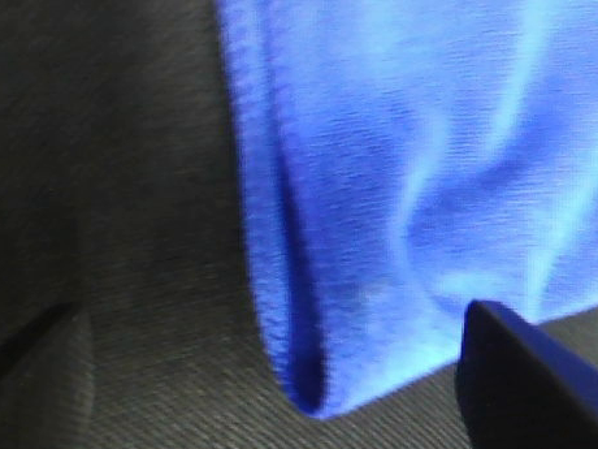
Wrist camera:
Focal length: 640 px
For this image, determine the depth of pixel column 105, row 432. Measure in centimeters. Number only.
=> 14.6
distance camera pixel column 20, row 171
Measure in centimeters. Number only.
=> 12.7
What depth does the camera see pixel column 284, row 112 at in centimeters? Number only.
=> 14.4
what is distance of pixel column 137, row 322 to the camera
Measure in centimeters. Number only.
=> 14.5
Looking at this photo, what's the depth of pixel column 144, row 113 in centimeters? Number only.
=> 13.7
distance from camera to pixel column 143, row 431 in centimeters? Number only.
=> 15.1
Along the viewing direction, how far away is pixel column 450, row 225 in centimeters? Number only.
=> 16.7
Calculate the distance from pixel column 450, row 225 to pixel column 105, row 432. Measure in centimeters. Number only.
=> 9.6
